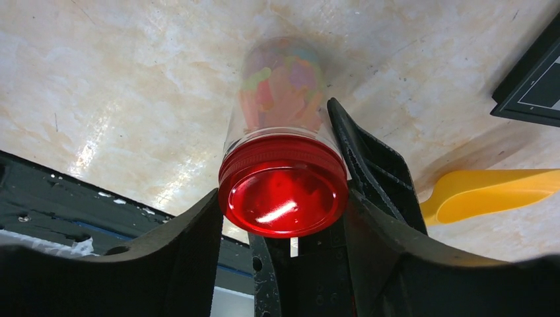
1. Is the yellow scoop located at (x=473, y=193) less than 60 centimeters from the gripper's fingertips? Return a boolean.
True
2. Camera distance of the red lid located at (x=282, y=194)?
Around 13.1 centimeters
